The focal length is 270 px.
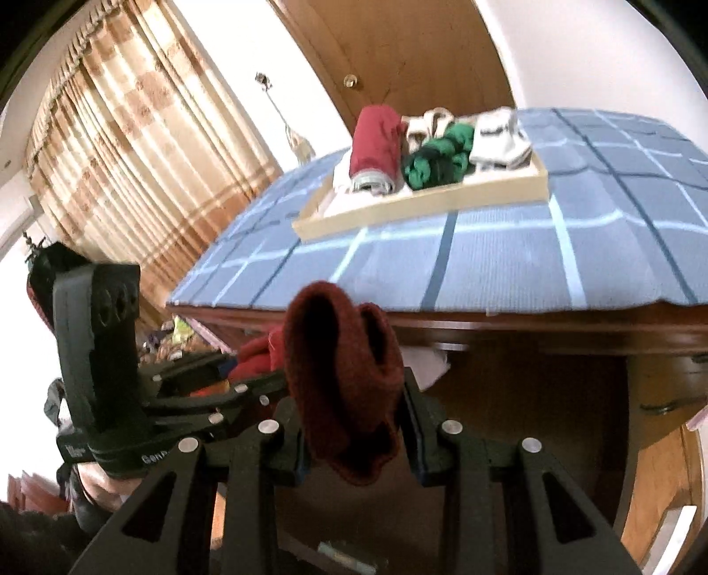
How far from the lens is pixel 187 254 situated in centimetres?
155.6

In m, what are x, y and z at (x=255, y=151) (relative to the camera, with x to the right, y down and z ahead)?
(-0.515, -0.787, 1.156)

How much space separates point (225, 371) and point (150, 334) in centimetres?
252.5

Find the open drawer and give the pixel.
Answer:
[663,391]

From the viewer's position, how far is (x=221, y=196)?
1.31 metres

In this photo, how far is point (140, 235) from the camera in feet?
4.60

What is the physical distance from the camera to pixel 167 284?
1.72 meters

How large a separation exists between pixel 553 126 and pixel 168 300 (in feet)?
2.78

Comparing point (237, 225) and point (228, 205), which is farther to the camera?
point (228, 205)

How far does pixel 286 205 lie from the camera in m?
0.50

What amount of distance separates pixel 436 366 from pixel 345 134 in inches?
49.85

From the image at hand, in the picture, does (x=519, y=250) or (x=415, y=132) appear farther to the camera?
(x=415, y=132)

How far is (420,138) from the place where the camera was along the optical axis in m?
0.33

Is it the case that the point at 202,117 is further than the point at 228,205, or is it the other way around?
the point at 228,205

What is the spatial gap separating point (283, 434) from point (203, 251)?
5.987 ft

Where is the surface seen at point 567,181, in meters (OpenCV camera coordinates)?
(0.225, -0.133, 0.203)

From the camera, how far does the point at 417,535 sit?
0.615 ft

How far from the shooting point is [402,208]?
0.28 m
